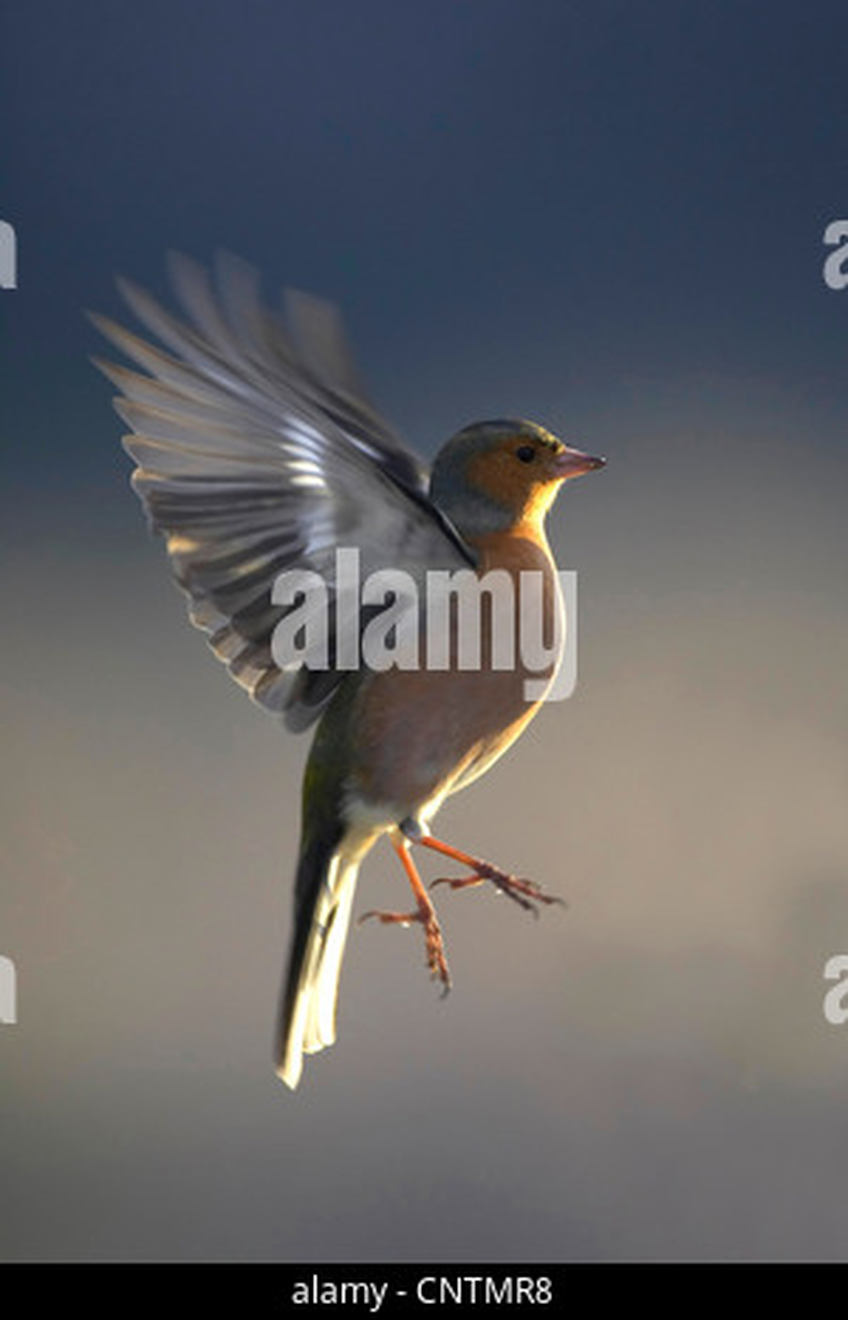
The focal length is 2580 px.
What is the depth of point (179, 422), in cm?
49.9
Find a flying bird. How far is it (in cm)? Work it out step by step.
Position in the image: (292, 507)
Endpoints: (241, 264), (445, 987)
Span in pixels = sqrt((445 - 241)**2 + (987 - 264)**2) = 751 px
True span ~ 15.0 cm
Distance from the camera = focal length * true span / span in pixels = 2580 * 15.0 / 751 = 51.5 cm
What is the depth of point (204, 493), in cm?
51.1
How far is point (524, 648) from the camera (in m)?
0.51
